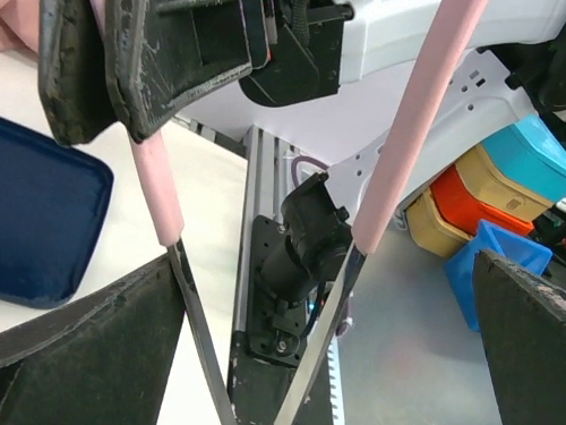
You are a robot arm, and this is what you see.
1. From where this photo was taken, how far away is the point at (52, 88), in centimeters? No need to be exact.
10 centimetres
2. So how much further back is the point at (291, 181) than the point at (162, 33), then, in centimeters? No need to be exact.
62 centimetres
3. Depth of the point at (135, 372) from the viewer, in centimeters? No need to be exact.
11 centimetres
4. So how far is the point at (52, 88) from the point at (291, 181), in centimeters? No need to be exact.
65 centimetres
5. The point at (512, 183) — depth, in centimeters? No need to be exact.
76 centimetres
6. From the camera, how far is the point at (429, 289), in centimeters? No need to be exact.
76 centimetres
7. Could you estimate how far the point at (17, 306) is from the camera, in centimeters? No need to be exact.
40 centimetres
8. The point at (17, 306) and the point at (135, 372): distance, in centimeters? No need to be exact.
34 centimetres
